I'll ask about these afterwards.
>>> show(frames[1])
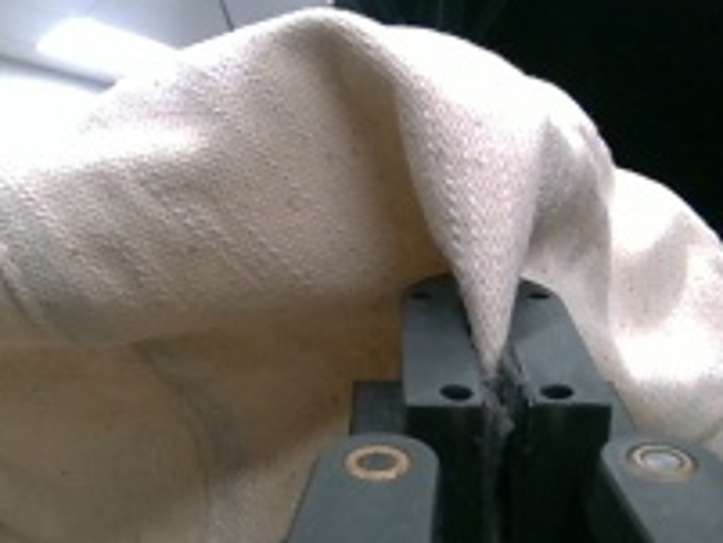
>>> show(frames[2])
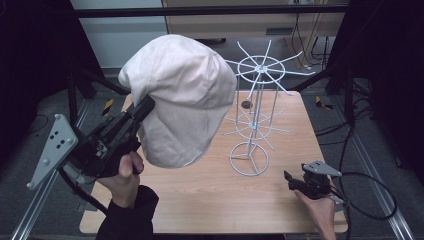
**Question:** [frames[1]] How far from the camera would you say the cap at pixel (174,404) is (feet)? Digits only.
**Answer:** 0.5

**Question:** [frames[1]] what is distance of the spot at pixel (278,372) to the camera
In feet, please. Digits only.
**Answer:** 0.5

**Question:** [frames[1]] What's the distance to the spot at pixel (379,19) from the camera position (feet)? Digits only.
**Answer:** 5.4

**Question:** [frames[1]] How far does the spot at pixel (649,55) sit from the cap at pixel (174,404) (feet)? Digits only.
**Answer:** 4.5

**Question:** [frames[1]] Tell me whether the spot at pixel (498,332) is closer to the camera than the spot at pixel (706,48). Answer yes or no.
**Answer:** yes

